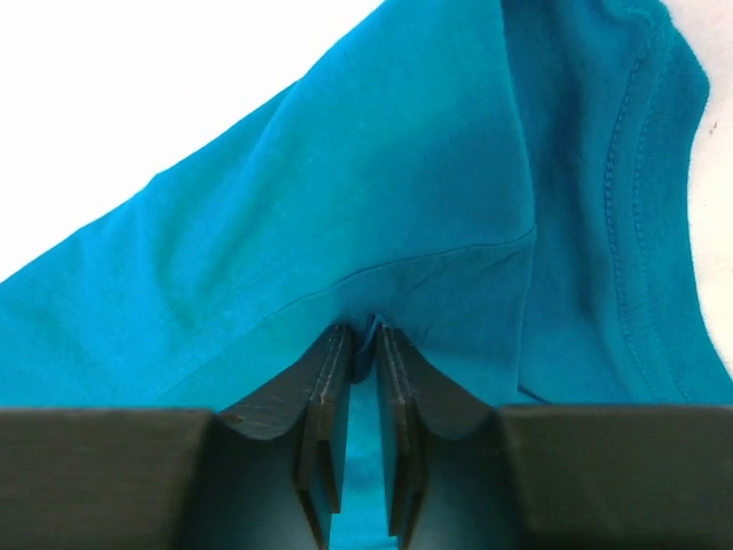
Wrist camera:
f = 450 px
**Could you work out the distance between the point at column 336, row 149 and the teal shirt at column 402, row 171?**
0.7 inches

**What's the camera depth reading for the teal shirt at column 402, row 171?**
4.8 inches

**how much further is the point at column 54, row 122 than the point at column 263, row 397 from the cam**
2.2 inches

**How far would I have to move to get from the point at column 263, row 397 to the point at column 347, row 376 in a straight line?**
2.0 inches

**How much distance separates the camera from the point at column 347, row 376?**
5.3 inches

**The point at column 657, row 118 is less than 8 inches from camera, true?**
yes

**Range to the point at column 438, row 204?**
4.9 inches

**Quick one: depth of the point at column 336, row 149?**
4.7 inches

